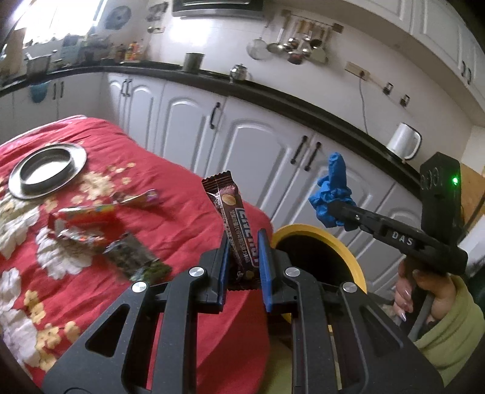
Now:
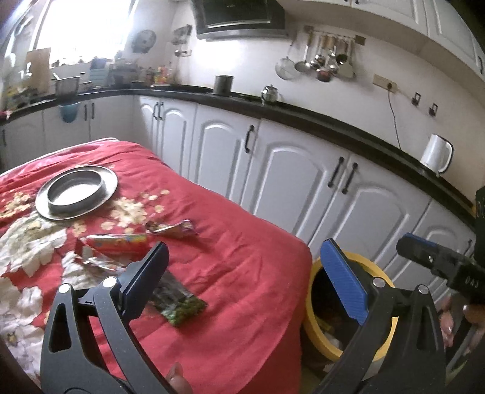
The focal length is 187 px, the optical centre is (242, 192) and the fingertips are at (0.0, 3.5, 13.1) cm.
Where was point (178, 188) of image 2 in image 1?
[144, 160]
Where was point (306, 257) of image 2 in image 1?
[266, 226]
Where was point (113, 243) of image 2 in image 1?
[84, 214]
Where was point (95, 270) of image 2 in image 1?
[67, 242]
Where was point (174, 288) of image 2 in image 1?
[141, 253]
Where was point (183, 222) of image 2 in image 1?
[148, 191]
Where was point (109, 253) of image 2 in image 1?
[80, 224]
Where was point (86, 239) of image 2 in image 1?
[58, 213]
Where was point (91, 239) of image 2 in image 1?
[63, 213]
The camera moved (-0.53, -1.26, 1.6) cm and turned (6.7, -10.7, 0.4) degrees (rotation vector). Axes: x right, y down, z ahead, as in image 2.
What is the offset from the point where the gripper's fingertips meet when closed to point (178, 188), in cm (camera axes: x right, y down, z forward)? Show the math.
Same point in image 1: (144, 160)
Lens distortion: too large to triangulate
Estimated depth ≈ 35.6 cm
Right of the camera ≈ -12.6 cm
Down from the camera ≈ -1.0 cm
From the fingertips = (right, down, depth) - fingertips = (-12.6, -1.0, 35.6) - (0.0, 3.5, 13.1) = (-12.6, -4.5, 22.5) cm
If I closed now, would that point be between the fingertips? no
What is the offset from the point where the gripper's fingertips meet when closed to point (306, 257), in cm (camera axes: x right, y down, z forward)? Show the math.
Same point in image 1: (266, 226)
Lens distortion: small
Corrected for the turn = (266, 226) rotated by (-6.7, 10.7, -0.4) degrees = (304, 251)
Shift in y = 251 - 257 = -6 px, too small to triangulate
Estimated depth ≈ 29.9 cm
Right of the camera ≈ 11.2 cm
Down from the camera ≈ 11.3 cm
From the fingertips = (right, down, depth) - fingertips = (11.2, 11.3, 29.9) - (0.0, 3.5, 13.1) = (11.2, 7.8, 16.8) cm
If I closed now, would that point be between the fingertips? no
